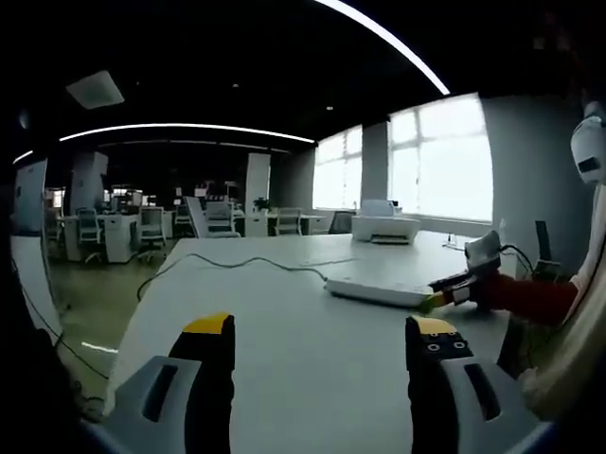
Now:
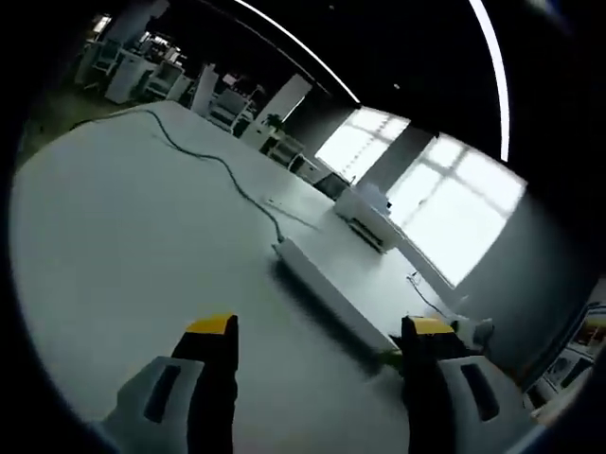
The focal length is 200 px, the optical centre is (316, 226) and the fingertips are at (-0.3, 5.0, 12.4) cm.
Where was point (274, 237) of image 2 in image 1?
[322, 282]
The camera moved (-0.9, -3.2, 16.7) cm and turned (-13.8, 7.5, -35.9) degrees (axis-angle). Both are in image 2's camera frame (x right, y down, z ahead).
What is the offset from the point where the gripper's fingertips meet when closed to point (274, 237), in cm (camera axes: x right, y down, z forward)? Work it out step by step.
Match in image 1: (322, 282)
Lens distortion: small
Without the rotation = (322, 282) rotated by (13.8, -7.5, 35.9) degrees = (279, 221)
Parallax in y = 221 - 237 = -16 px
Pixels from centre = 221 - 226 = -5 px
Depth = (focal length · move down - pixels from centre · move ahead) / parallax = (200 · (-3.2) - (-5) · 16.7) / (-16) = (-640 - (-83.5)) / (-16) = -556.5 / (-16) = 34.8 cm
Right of the camera ≈ -7.5 cm
Down from the camera ≈ 2.0 cm
Offset = (right, down, depth) - fingertips = (-7.5, 2.0, 34.8) - (-0.3, 5.0, 12.4) = (-7.2, -3.0, 22.4) cm
Between the fingers? no
